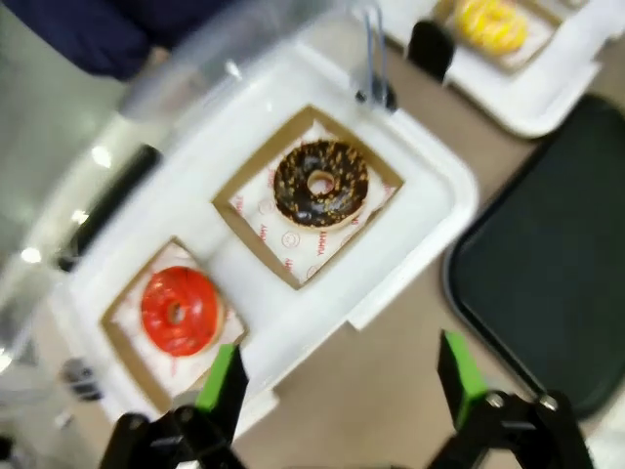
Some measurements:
Operator: Suppose the black tray seen at (534, 273) gets flicked horizontally so it crosses the whole picture before leaving. Does it go right or left?
Robot: Left.
Operator: Should a rope on the black tray seen at (534, 273) be pulled rightwards to centre it in the frame?
Robot: No.
